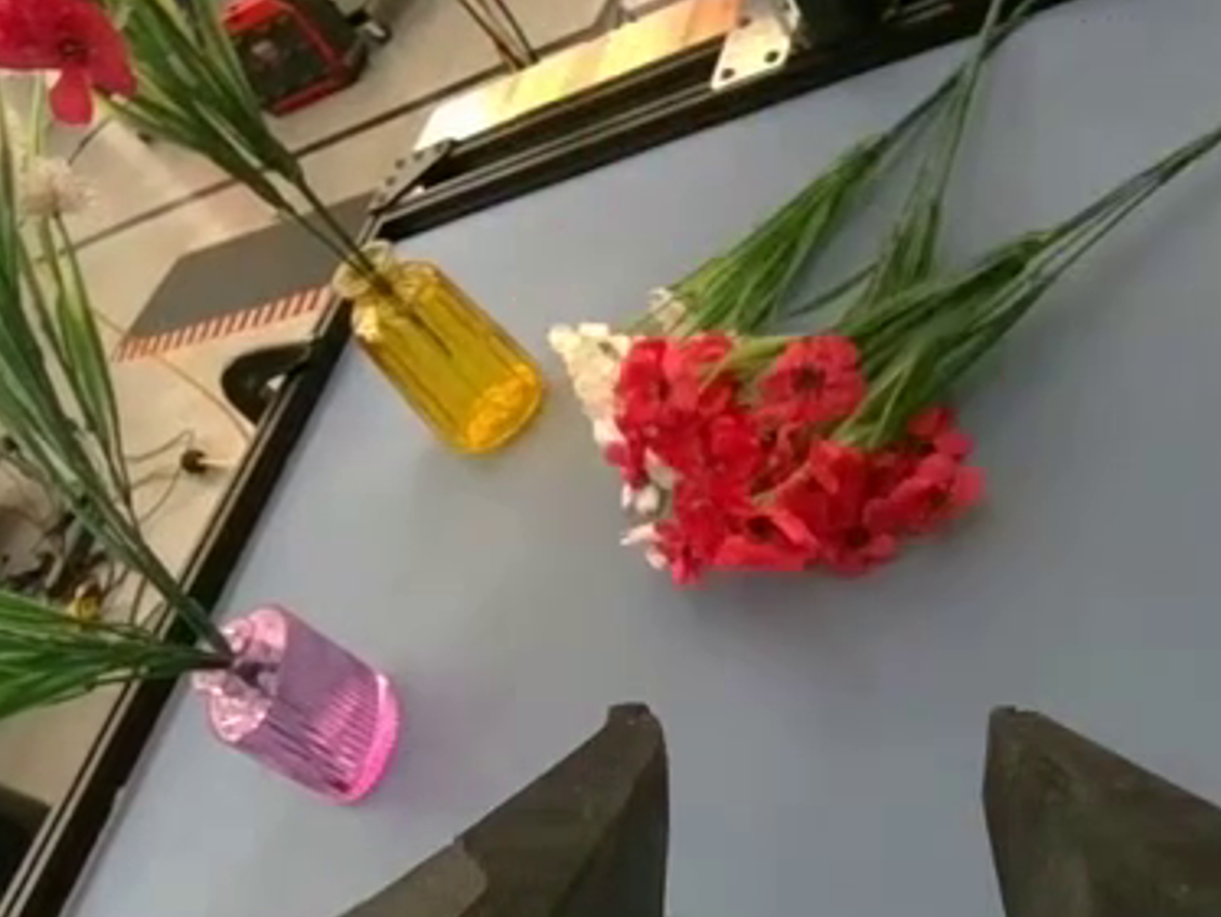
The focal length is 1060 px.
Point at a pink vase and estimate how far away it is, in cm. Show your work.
Location: (301, 703)
Edges: (237, 665), (389, 754)
Span in the image = sqrt((389 - 237)**2 + (754 - 665)**2) = 176 px
True span ~ 7.6 cm
Distance = focal length * true span / span in the image = 1060 * 7.6 / 176 = 45.8 cm
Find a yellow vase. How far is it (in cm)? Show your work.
Location: (445, 350)
Edges: (363, 274), (517, 429)
Span in the image = sqrt((517 - 363)**2 + (429 - 274)**2) = 218 px
True span ~ 10.6 cm
Distance = focal length * true span / span in the image = 1060 * 10.6 / 218 = 51.5 cm
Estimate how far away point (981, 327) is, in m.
0.416
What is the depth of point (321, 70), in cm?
373.0
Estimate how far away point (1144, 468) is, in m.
0.366
